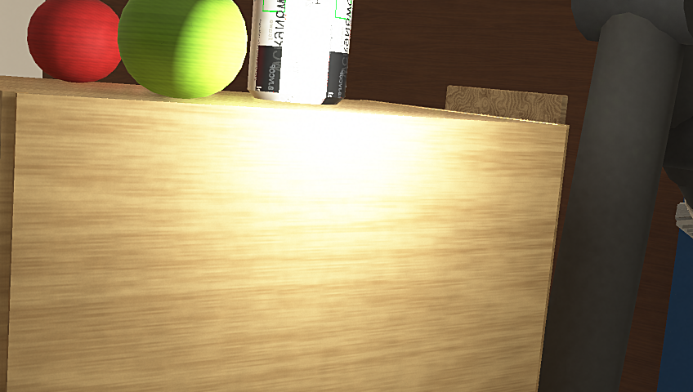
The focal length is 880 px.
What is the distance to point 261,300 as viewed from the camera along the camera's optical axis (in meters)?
0.53

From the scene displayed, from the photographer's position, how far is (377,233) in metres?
0.56

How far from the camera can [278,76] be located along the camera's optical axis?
625mm

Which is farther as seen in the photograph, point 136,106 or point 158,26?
point 158,26

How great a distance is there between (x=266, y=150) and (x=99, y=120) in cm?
9.9

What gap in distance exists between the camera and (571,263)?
84.6 cm

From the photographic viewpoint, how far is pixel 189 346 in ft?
1.65

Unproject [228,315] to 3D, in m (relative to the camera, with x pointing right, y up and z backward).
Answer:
(-0.069, -0.070, -0.514)

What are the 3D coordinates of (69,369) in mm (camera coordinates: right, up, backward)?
(-147, -93, -468)

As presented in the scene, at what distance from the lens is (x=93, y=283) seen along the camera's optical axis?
467 millimetres

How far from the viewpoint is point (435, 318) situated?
0.60 meters

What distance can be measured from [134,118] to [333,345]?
19.6cm

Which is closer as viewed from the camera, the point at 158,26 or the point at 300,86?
the point at 158,26

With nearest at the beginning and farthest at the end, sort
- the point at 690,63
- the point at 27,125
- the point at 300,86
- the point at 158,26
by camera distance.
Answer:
the point at 27,125
the point at 158,26
the point at 300,86
the point at 690,63

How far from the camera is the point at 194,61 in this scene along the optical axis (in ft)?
1.65

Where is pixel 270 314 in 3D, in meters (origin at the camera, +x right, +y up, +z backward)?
(-0.046, -0.072, -0.530)

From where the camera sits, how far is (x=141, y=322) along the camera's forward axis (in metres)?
0.49

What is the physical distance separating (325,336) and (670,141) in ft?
1.84

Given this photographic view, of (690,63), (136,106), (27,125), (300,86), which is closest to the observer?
(27,125)

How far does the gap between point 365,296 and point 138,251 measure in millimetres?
157

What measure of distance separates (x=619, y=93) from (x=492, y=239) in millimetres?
290

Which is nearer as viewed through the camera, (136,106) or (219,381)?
(136,106)

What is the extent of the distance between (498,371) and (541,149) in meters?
0.17
